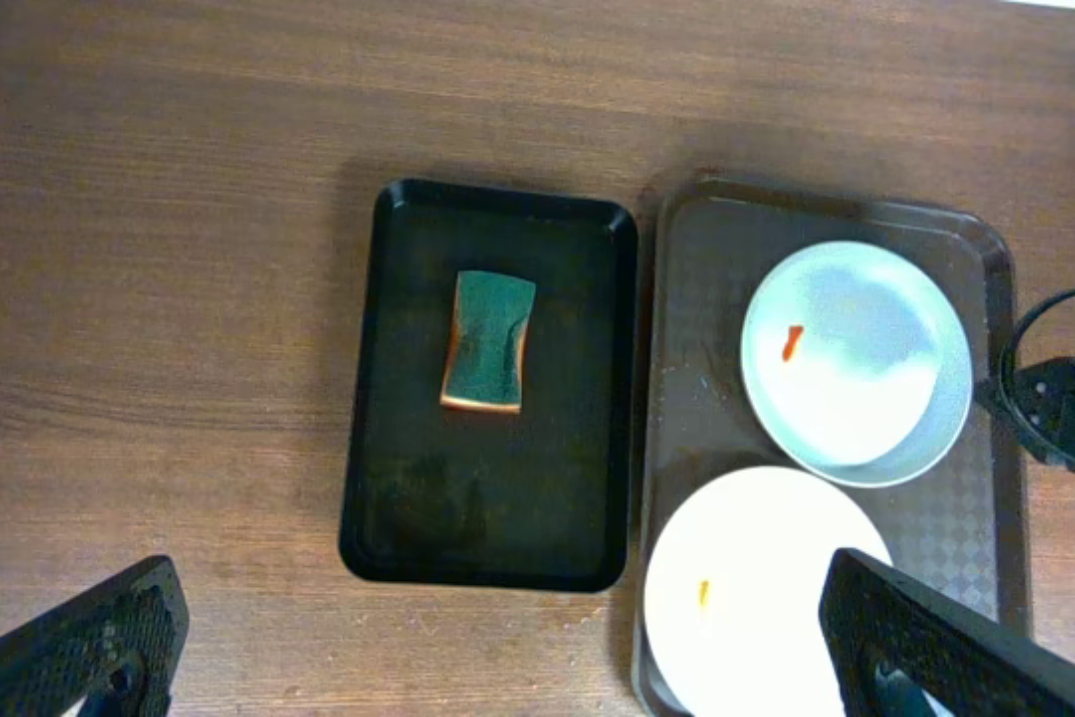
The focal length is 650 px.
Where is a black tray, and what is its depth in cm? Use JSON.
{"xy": [486, 504], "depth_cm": 45.9}
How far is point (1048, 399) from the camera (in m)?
0.394
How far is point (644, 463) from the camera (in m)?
0.475
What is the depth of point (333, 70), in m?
0.504
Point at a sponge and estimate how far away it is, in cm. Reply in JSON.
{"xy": [494, 295], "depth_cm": 46.0}
